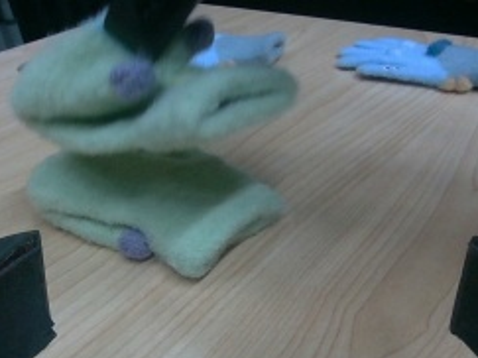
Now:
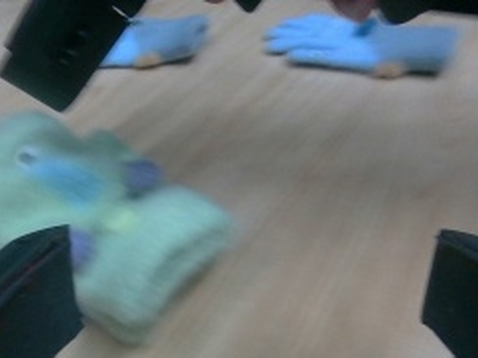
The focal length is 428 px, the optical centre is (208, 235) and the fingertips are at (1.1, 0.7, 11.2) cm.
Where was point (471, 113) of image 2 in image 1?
out of view
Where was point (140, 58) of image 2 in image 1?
[220, 65]
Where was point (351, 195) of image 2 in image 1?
[410, 184]
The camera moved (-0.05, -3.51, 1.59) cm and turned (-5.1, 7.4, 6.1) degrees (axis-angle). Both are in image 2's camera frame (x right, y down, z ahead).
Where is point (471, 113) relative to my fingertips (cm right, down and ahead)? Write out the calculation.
Match in image 1: out of view, so can't triangulate
Estimated depth: about 25.6 cm
Right of the camera: about 15.9 cm
Down from the camera: about -7.4 cm
Offset = (right, down, depth) - fingertips = (15.9, -7.4, 25.6) - (1.1, 0.7, 11.2) = (14.8, -8.1, 14.4) cm
Between the fingers? no
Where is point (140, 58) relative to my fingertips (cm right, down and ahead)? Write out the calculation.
Match in image 1: (220, 65)
Lens distortion: small
Without the rotation = (220, 65) rotated by (5.1, -7.4, -6.1) degrees = (143, 20)
Shift in y = 20 - 58 = -38 px
Pixels from centre = 20 - 235 = -215 px
Depth = (focal length * move down - pixels from centre * move ahead) / shift = (428 * (-3.51) - (-215) * 1.59) / (-38) = (-1502.28 - (-341.85)) / (-38) = -1160.43 / (-38) = 30.5 cm
Right of the camera = (x - centre x) * depth / focal length = (140 - 208) * 30.5 / 428 = -4.8 cm
Down from the camera = (y - centre y) * depth / focal length = (58 - 235) * 30.5 / 428 = -12.6 cm
Offset = (right, down, depth) - fingertips = (-4.8, -12.6, 30.5) - (1.1, 0.7, 11.2) = (-5.9, -13.3, 19.3) cm
Between the fingers? no
